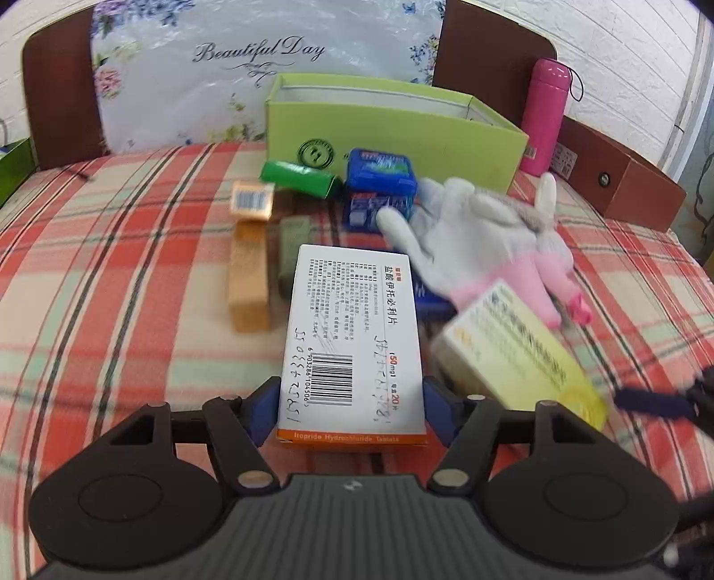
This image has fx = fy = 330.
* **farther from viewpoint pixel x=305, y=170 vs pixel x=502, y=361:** Pixel x=305, y=170
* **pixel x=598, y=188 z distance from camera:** 393 mm
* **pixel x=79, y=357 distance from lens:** 161 mm
